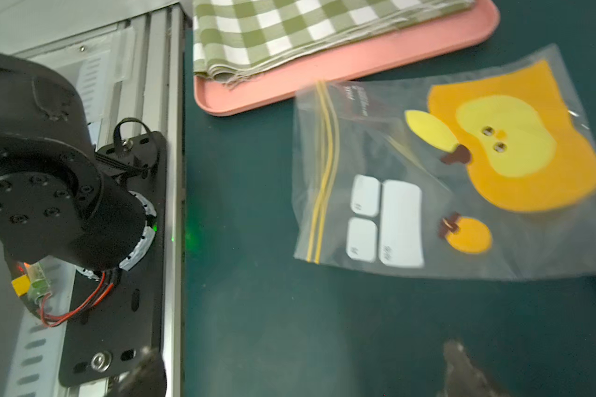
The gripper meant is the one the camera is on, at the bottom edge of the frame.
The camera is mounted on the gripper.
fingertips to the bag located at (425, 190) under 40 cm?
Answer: yes
